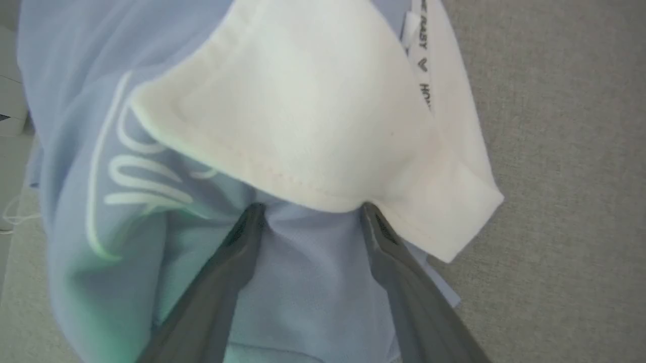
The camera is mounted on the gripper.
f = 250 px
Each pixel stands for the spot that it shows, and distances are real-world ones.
Please determine how far apart the point at (x=570, y=300) and the point at (x=486, y=336) are. No need to be exact. Answer: approx. 47 mm
Okay, the point at (x=240, y=250) versus the point at (x=495, y=23): which one's closer to the camera? Answer: the point at (x=240, y=250)
Determine whether the point at (x=533, y=130) or the point at (x=419, y=318) is closer to the camera. Answer: the point at (x=419, y=318)
